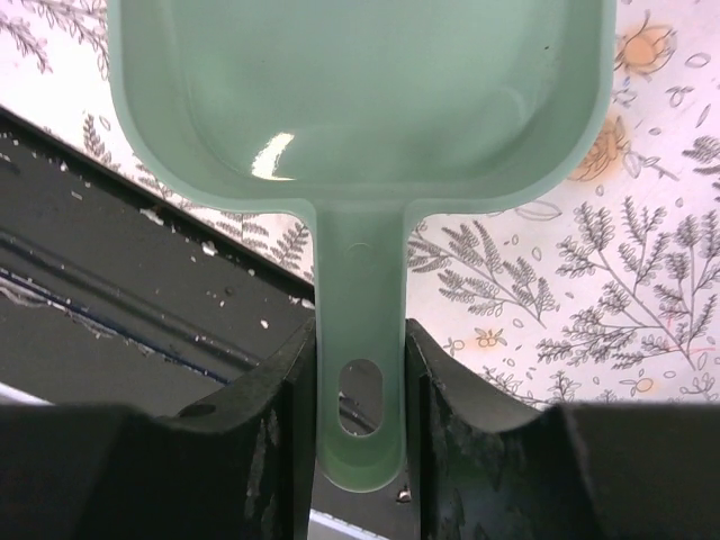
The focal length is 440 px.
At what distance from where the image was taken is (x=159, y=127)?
13.0 cm

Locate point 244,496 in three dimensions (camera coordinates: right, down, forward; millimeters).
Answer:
(-18, 33, 65)

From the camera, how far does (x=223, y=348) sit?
0.213 metres

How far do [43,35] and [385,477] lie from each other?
0.188m

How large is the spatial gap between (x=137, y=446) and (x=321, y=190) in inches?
4.17

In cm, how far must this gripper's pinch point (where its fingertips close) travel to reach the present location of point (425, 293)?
6.4

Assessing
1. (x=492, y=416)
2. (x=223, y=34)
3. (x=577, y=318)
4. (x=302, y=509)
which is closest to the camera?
(x=492, y=416)

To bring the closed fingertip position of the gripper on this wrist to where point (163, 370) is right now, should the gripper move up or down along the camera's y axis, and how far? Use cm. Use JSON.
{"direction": "down", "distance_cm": 2.8}

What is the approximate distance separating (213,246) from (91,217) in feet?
0.166

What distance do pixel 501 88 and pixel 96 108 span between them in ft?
0.484

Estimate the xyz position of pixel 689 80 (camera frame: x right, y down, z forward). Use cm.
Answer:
(12.6, -7.5, 16.9)

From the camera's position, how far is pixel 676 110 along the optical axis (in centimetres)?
17.4

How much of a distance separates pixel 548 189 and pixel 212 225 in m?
0.133

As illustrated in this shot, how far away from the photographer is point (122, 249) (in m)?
0.189

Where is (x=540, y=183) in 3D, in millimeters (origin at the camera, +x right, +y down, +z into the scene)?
(48, -25, 121)

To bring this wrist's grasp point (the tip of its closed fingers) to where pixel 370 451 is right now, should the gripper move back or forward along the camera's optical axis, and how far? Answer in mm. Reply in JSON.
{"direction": "back", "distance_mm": 22}

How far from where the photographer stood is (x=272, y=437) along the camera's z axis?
0.083 m

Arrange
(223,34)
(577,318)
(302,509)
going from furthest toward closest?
(577,318) → (223,34) → (302,509)

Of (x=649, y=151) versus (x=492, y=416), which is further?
(x=649, y=151)

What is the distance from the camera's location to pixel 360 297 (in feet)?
0.410

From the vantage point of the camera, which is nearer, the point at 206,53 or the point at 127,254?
the point at 206,53

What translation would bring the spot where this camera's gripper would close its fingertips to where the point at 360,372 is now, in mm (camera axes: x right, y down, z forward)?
(0, 30, 74)

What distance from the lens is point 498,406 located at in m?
0.077

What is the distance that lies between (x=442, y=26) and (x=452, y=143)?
0.036 m

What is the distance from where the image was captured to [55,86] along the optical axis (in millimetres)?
161

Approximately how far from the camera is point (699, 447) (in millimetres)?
32

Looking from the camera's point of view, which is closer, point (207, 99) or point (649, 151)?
point (207, 99)
